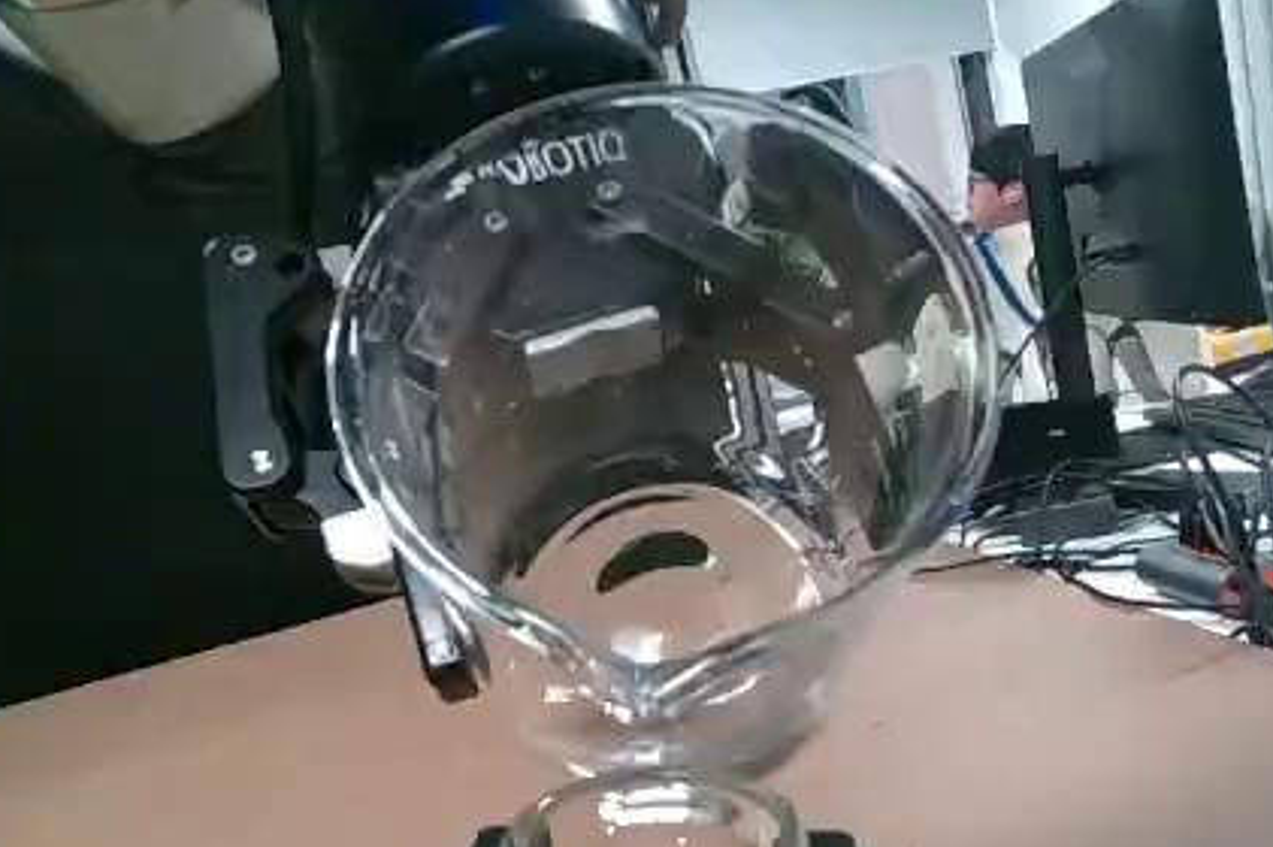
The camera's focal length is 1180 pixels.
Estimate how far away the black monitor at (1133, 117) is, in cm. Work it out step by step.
Real span ≈ 31.5 cm
Edges: (1115, 3), (1165, 319)
Span in the image = √((1165 − 1115)² + (319 − 3)²) = 320 px
Distance = focal length × real span / span in the image = 1180 × 31.5 / 320 = 116.2 cm
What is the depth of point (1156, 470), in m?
1.069
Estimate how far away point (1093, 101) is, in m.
1.240
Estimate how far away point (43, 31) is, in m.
0.254
